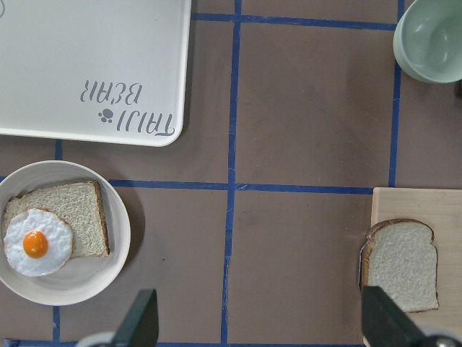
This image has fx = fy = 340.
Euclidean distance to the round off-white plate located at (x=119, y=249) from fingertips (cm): 36
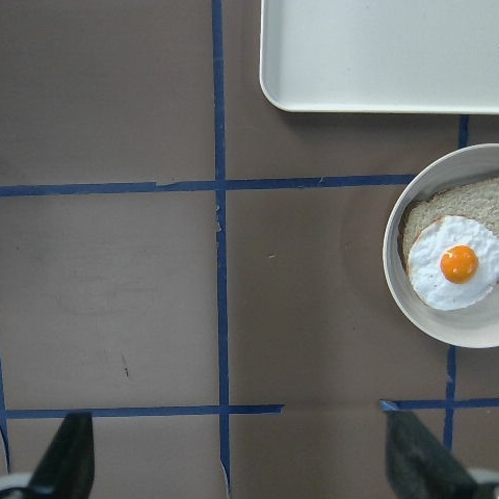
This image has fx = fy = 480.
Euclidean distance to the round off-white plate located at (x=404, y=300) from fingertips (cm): 37
